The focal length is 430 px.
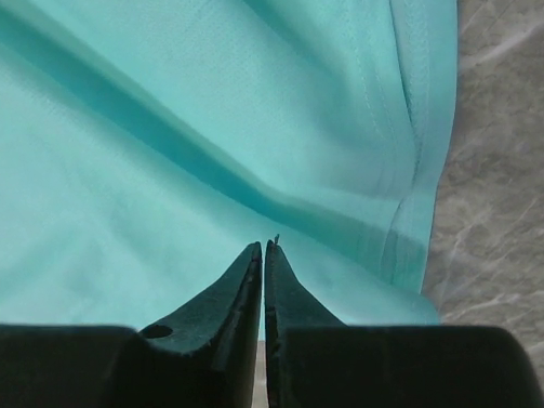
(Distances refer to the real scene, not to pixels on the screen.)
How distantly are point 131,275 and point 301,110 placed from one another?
135 millimetres

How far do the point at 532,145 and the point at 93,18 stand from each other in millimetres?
185

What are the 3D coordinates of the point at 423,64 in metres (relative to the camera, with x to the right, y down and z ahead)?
(0.058, -0.053, 0.161)

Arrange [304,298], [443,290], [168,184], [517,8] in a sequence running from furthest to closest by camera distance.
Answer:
[443,290] → [168,184] → [517,8] → [304,298]

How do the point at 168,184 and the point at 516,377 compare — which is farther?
the point at 168,184

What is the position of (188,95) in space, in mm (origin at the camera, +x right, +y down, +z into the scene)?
(-34, -44, 174)

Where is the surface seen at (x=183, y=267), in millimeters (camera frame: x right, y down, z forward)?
(-48, 34, 229)

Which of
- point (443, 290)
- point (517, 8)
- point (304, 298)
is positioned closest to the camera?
point (304, 298)

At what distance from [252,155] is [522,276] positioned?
0.16 m

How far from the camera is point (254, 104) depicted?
0.17 metres

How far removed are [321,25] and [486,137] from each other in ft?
0.28

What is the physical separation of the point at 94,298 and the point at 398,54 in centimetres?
20.7

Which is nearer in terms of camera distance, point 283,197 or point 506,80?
point 506,80

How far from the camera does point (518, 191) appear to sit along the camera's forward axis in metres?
0.19

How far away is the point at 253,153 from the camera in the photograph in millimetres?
187

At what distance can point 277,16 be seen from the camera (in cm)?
15.3

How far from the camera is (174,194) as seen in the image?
201mm

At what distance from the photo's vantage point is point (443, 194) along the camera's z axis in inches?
7.77

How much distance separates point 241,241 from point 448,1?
5.31 inches

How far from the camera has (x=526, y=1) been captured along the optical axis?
5.86 inches

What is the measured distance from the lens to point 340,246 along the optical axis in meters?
0.21

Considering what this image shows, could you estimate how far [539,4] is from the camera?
149mm

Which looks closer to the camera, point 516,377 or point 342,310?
point 516,377
